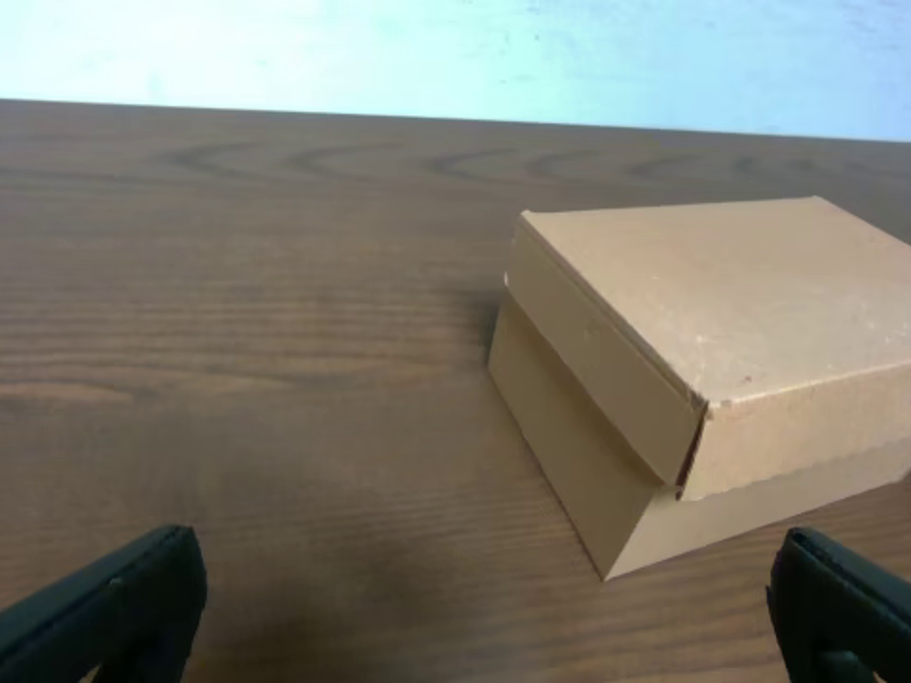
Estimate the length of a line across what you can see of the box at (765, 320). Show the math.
Actual size ~ 15.8 cm
Opposite edges: (726, 203), (827, 501)
Apparent size = sqrt((827 - 726)**2 + (501 - 203)**2) = 315 px
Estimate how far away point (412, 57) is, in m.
0.566
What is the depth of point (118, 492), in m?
0.253
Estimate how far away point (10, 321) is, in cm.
31.4
